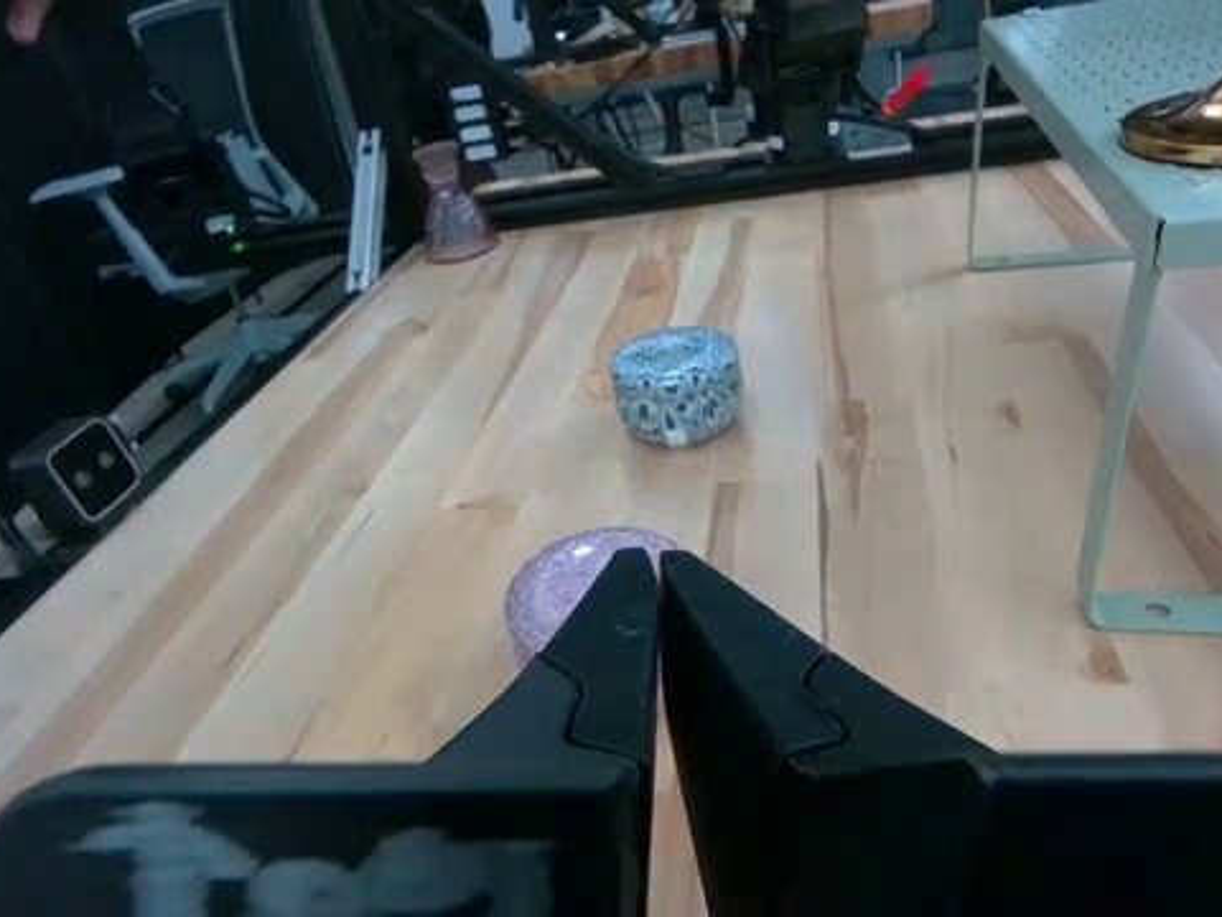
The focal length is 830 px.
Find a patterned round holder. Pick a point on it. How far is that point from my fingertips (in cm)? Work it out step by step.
Where the fingertips would meet: at (673, 596), depth ≈ 10.9 cm
Patterned round holder: at (678, 368), depth ≈ 37.5 cm
Forward = object depth − fingertip depth = 37.5 − 10.9 = 26.6 cm
Right of the fingertips ≈ 2.8 cm
Down from the fingertips ≈ -5.8 cm
Straight-line distance = √(forward² + right² + down²) = √(26.6² + 2.8² + (-5.8)²) = 27.4 cm
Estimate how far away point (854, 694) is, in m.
0.068
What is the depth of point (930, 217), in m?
0.573
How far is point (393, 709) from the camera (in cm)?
29.0
